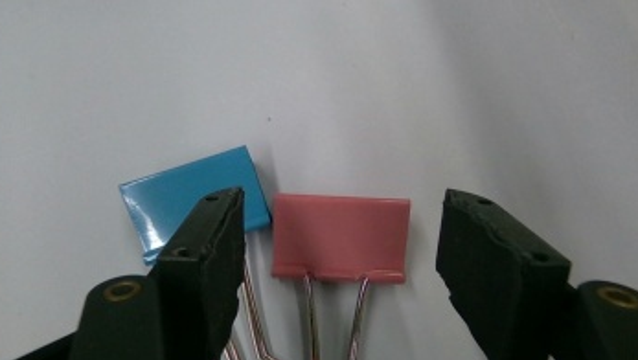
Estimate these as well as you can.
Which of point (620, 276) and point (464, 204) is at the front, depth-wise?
Point (464, 204)
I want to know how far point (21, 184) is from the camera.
Approx. 5.5 in
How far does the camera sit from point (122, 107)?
Approx. 5.9 in
